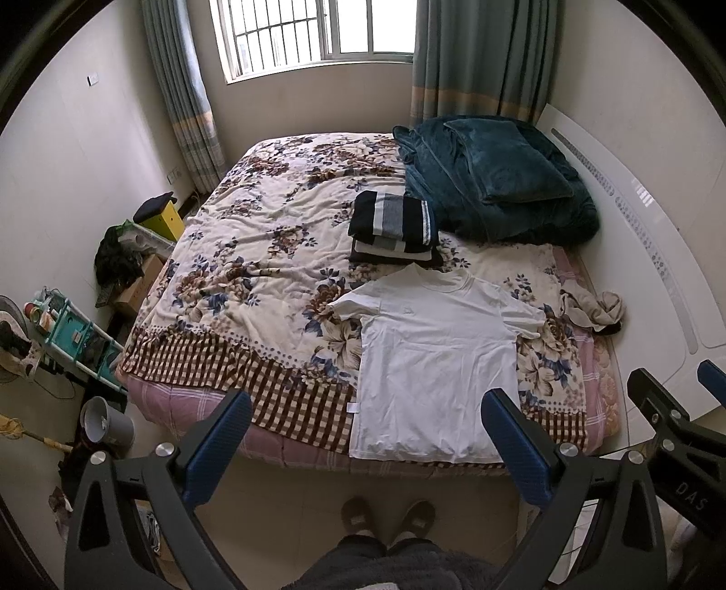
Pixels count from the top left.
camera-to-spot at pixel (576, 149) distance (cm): 100
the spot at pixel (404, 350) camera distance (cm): 79
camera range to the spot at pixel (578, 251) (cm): 103
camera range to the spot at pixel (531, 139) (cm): 111
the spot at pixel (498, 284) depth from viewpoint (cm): 92
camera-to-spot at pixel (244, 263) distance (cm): 100
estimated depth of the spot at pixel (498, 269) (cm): 96
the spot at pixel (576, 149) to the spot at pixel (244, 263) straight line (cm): 176
